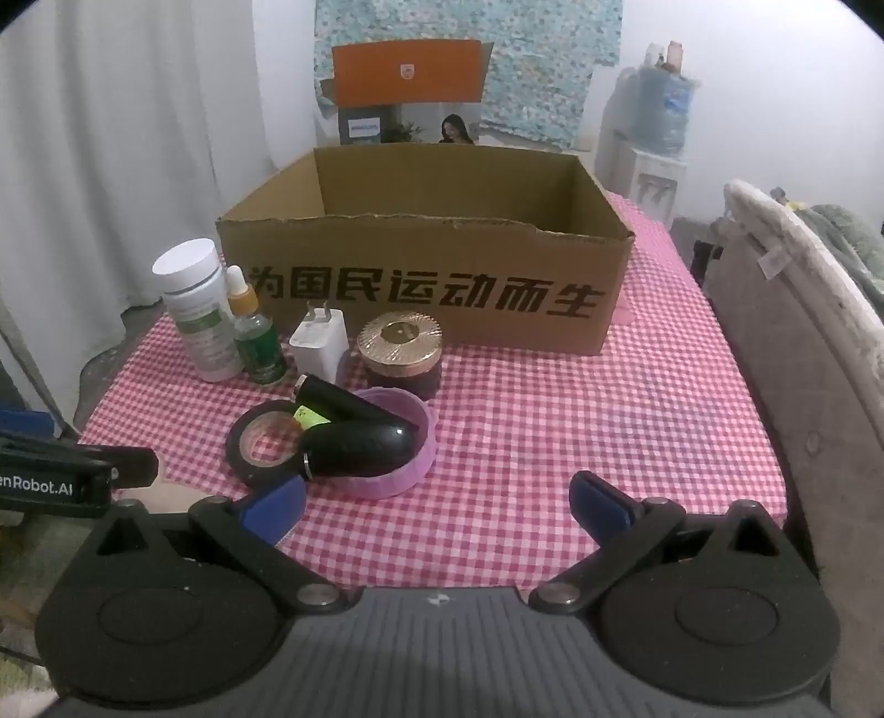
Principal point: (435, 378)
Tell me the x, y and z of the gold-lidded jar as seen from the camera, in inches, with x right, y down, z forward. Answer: -0.9, -0.8, 10.6
